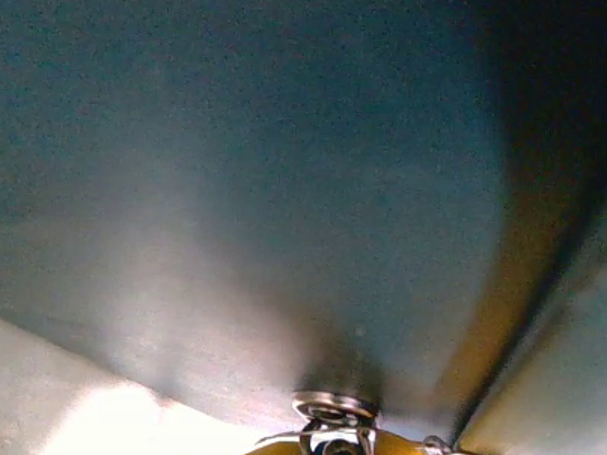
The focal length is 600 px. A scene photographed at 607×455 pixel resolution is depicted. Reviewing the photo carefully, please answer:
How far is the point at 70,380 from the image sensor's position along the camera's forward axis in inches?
3.67

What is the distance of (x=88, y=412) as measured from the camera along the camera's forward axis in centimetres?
9.9

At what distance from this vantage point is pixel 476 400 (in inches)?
2.74

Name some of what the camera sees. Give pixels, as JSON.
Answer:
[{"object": "ring", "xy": [336, 410]}, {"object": "tin", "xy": [237, 164]}]

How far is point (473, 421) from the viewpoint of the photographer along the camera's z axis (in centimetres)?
7.7

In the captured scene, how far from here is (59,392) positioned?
9.1cm
